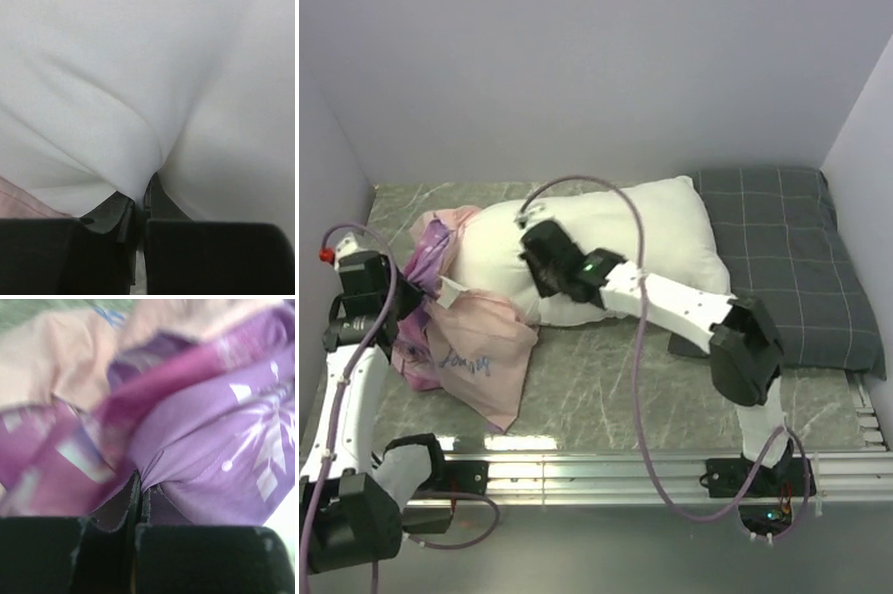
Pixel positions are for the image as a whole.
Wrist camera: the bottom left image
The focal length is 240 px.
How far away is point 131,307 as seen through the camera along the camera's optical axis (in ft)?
1.066

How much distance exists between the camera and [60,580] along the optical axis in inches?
1.18

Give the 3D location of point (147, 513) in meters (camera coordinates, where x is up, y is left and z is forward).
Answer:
(-0.023, 0.000, 0.083)

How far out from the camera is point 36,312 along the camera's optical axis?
10.86 inches

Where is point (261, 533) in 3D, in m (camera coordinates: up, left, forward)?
(-0.012, -0.016, 0.033)

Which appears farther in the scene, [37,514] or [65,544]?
[37,514]

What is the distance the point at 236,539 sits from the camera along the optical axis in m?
0.032

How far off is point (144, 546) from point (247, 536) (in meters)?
0.014

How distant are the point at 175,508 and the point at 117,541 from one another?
4.4cm

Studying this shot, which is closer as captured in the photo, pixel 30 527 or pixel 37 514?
pixel 30 527

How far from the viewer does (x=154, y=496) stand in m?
0.101

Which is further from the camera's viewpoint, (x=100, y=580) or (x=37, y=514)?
(x=37, y=514)

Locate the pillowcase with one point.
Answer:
[230,422]

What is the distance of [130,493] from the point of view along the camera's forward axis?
0.104m

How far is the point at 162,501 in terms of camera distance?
96mm

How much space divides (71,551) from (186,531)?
0.052ft

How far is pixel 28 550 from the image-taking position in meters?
0.032
